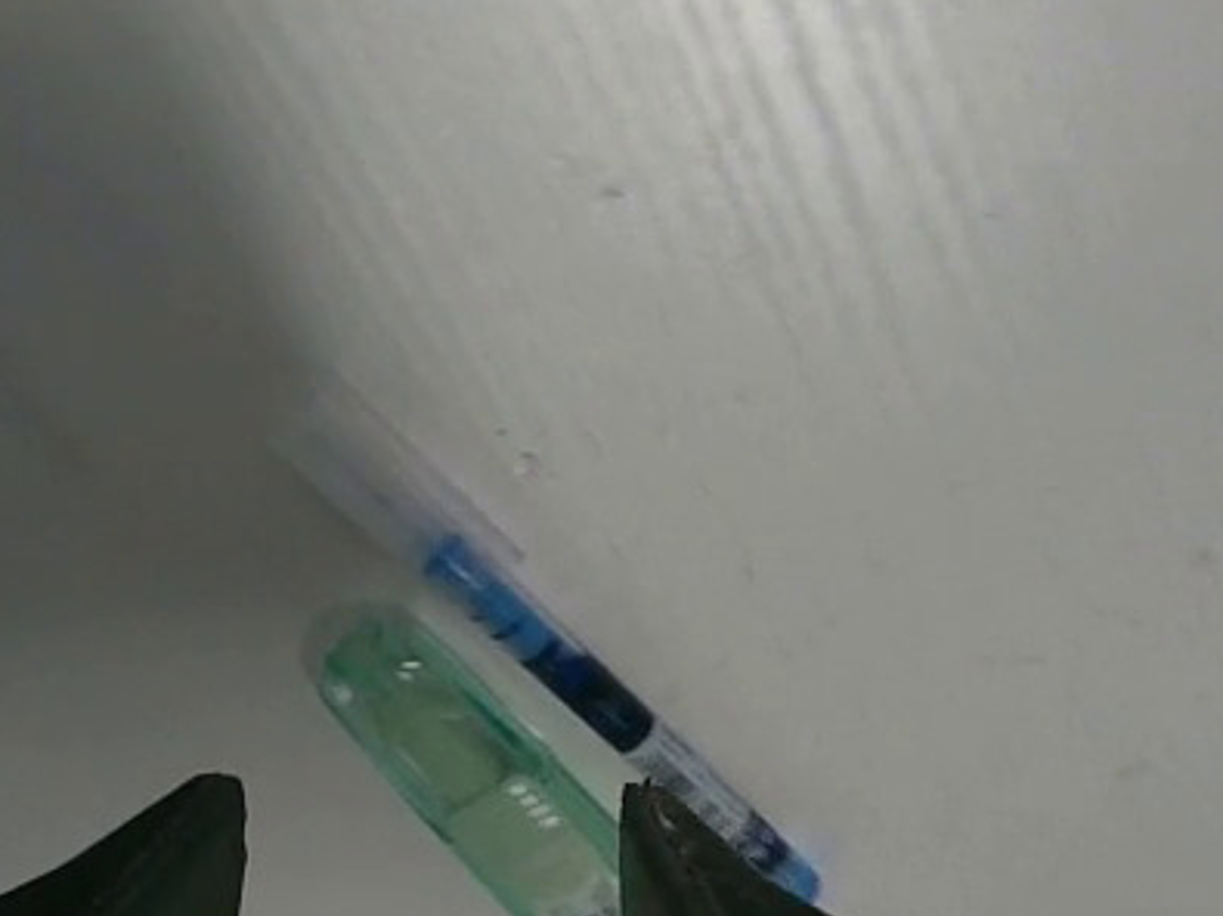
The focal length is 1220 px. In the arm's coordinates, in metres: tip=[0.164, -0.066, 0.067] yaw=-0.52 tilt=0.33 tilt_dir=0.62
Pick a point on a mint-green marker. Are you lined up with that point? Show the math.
Mint-green marker: pixel (469, 784)
Going straight down, the gripper lands at: (384, 520)
Error right in the picture ≈ 0.013 m
Error up in the picture ≈ -0.057 m
Picture right, in the arm's axes = (cos(yaw), sin(yaw)) = (cos(-0.52), sin(-0.52)) = (0.868, -0.497)
Picture up, in the arm's axes = (-sin(yaw), cos(yaw)) = (0.497, 0.868)
Move = error right × picture right + error up × picture up = 0.013 × (0.868, -0.497) + (-0.057) × (0.497, 0.868) = (-0.017, -0.056) m
New position = tip + move = (0.164, -0.066) + (-0.017, -0.056) = (0.147, -0.122) m
Length of the move = √((-0.017)² + (-0.056)²) = 0.059 m
Lined up (within 0.02 m)? 0.059 ≥ 0.02, so no
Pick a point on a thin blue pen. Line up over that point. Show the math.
Thin blue pen: pixel (552, 660)
Going straight down, the gripper lands at: (384, 520)
Error right in the picture ≈ 0.029 m
Error up in the picture ≈ -0.030 m
Picture right, in the arm's axes = (cos(yaw), sin(yaw)) = (cos(-0.52), sin(-0.52)) = (0.868, -0.497)
Picture up, in the arm's axes = (-sin(yaw), cos(yaw)) = (0.497, 0.868)
Move = error right × picture right + error up × picture up = 0.029 × (0.868, -0.497) + (-0.030) × (0.497, 0.868) = (0.010, -0.040) m
New position = tip + move = (0.164, -0.066) + (0.010, -0.040) = (0.174, -0.106) m
Length of the move = √(0.010² + (-0.040)²) = 0.041 m
Lined up before the move (within 0.02 m)? 0.041 ≥ 0.02, so no
